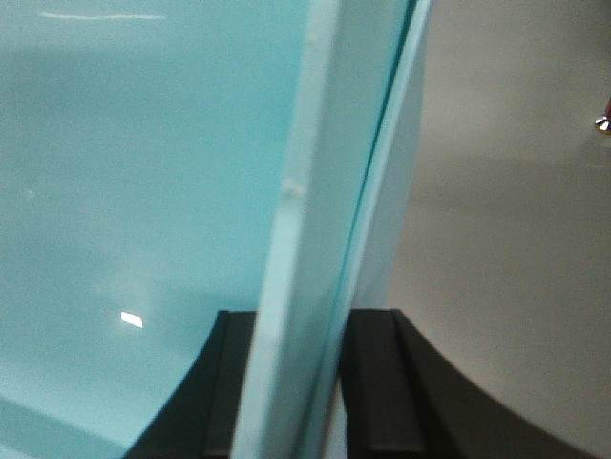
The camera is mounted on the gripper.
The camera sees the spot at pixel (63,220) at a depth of twenty-one centimetres.
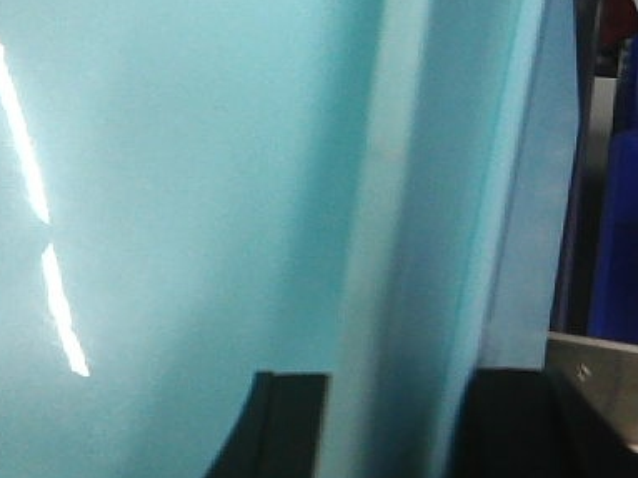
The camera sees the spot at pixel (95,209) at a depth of twenty centimetres.
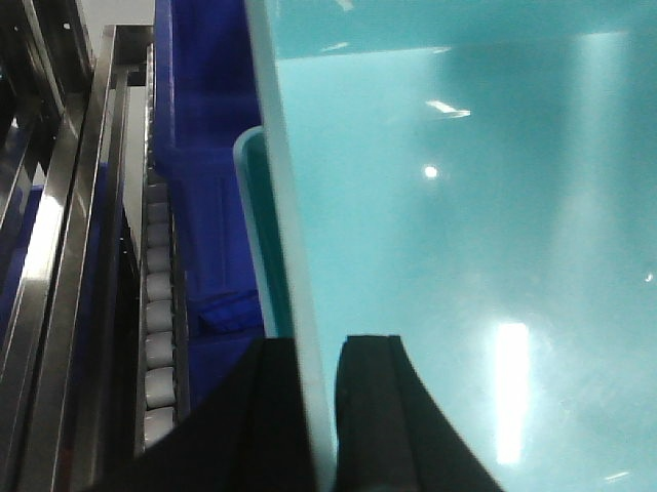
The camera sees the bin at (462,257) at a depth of twenty-one centimetres.
